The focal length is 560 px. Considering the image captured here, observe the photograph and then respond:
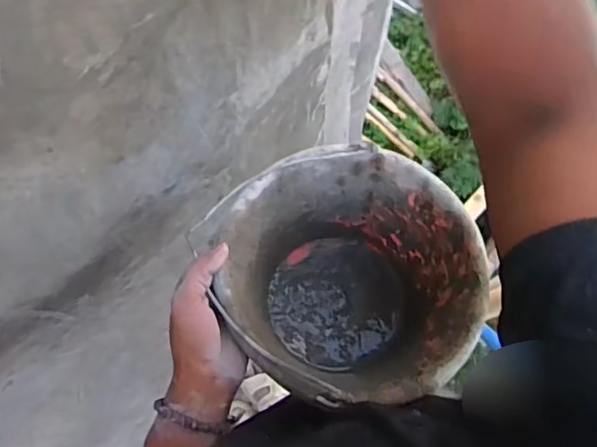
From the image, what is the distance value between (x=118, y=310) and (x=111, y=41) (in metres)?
0.415

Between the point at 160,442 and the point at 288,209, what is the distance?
254mm

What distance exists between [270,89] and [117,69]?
0.790ft

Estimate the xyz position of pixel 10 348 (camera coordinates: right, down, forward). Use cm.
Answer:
(-28.5, 12.4, 55.7)

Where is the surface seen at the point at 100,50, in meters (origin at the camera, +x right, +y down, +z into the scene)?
(-0.135, -0.119, 0.382)

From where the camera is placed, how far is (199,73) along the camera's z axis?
0.493 meters

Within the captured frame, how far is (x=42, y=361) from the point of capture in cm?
63.5

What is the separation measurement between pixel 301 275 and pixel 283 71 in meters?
0.234

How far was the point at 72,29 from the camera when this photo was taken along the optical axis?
351 mm

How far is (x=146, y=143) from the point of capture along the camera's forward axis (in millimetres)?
497

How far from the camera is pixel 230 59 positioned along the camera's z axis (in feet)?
1.697

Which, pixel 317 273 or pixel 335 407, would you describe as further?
pixel 317 273

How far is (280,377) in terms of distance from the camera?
469mm

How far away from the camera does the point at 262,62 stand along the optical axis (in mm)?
569

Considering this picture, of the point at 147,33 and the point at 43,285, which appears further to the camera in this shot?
the point at 43,285

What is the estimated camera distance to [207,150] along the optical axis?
599 millimetres

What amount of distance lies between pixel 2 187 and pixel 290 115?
0.393m

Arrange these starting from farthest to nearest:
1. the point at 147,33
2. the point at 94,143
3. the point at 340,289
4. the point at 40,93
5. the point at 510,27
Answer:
the point at 340,289, the point at 94,143, the point at 147,33, the point at 40,93, the point at 510,27

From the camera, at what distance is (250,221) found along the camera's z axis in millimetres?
539

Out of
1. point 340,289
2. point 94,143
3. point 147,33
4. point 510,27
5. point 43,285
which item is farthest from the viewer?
point 340,289

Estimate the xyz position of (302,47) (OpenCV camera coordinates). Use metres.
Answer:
(0.004, -0.194, 0.612)

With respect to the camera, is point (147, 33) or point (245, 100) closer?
point (147, 33)

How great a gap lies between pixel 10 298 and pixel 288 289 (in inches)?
11.32
